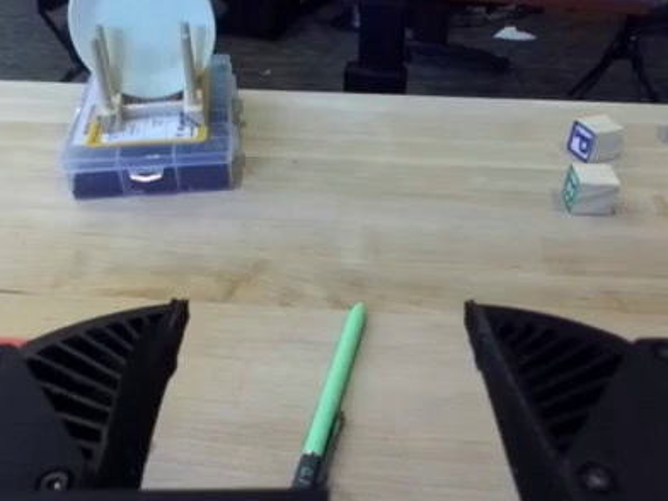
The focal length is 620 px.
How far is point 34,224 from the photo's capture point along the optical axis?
468mm

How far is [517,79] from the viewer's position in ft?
9.076

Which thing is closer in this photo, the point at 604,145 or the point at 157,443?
the point at 157,443

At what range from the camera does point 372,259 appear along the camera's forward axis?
0.443 meters

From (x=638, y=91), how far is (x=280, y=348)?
2589mm

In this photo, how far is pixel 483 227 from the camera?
0.474m

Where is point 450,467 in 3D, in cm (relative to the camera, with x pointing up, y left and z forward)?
(-11.1, -5.9, 31.9)

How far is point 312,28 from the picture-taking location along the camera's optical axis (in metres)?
3.262

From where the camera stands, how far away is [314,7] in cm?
351.4

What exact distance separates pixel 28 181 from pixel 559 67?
2793 millimetres

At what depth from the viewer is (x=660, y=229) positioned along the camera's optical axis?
18.76 inches

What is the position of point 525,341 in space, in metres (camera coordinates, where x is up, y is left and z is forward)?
(-0.023, -0.048, 0.159)

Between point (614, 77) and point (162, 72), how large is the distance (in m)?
2.549

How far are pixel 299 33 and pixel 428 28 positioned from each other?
0.682 metres

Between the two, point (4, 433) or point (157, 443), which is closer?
point (4, 433)

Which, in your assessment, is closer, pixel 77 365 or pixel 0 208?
pixel 77 365

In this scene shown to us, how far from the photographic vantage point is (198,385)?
0.355 metres
